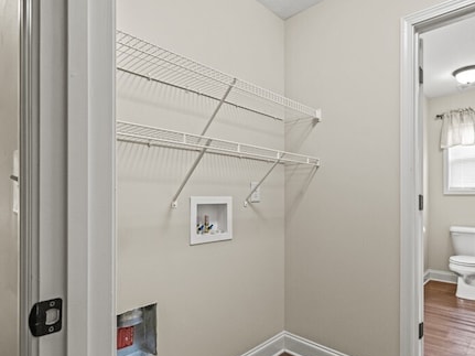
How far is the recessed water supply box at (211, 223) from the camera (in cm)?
185.1
